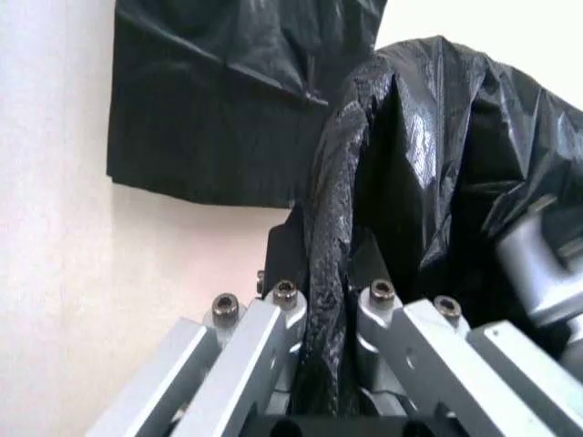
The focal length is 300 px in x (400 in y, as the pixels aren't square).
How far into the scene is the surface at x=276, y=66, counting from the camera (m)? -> 0.334 m
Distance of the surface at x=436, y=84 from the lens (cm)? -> 13.7 cm
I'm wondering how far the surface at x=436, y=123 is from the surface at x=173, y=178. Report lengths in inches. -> 10.9 in
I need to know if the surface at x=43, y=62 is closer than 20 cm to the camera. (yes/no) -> No
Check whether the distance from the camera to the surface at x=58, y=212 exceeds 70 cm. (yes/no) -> No
